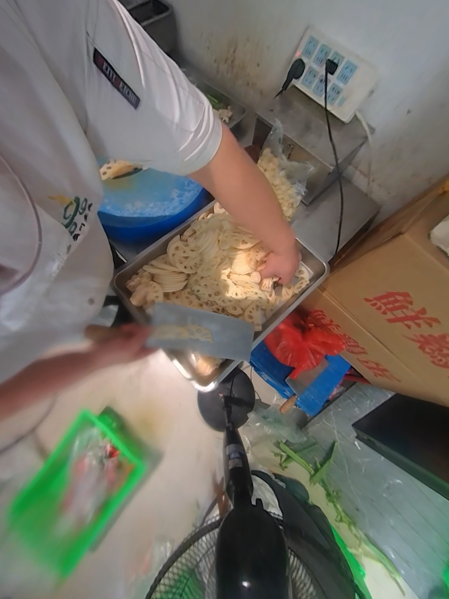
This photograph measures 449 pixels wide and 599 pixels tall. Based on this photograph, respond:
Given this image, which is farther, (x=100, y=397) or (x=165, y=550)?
(x=100, y=397)

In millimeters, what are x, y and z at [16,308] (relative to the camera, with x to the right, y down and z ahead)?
(-228, 10, 208)

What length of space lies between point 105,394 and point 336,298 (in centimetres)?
175.4

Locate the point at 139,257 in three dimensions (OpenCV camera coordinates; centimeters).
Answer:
(-23.7, -11.8, 52.9)

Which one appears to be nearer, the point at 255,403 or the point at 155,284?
the point at 155,284

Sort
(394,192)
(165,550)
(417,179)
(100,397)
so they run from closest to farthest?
(417,179)
(394,192)
(165,550)
(100,397)

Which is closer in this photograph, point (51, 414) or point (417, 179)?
point (417, 179)

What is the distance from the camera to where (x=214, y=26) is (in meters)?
0.709

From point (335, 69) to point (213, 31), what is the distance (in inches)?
22.51

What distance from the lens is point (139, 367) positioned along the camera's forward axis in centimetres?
176.6

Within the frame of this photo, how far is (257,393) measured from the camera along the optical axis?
1.189m

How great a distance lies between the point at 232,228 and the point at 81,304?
0.371 metres

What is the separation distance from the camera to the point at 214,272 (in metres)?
0.507

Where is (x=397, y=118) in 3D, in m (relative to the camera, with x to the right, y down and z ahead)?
(0.450, -0.468, 0.492)

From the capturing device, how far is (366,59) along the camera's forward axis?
18.43 inches

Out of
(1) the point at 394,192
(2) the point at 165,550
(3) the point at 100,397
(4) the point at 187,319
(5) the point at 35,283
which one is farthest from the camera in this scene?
(3) the point at 100,397

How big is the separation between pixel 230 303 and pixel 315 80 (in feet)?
2.174

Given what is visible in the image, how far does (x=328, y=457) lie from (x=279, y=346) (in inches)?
31.05

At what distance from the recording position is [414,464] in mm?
635

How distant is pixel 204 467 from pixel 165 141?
143.6 cm

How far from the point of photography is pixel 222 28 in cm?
69.9

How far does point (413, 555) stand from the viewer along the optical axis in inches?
36.80

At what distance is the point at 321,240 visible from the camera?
62.2 centimetres
